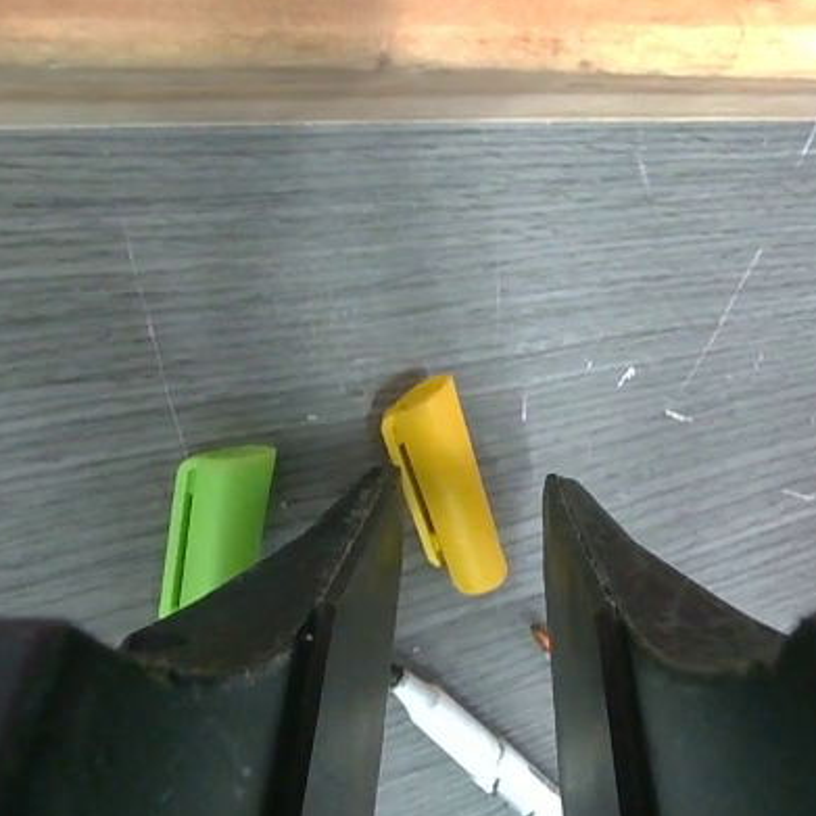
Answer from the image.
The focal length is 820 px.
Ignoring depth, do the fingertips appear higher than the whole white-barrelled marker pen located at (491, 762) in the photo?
Yes.
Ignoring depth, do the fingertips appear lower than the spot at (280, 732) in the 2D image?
No.
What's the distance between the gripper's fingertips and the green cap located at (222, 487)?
4.4 cm.
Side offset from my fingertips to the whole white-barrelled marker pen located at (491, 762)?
Right by 0.5 cm.
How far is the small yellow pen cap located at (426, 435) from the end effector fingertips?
1.3 cm.
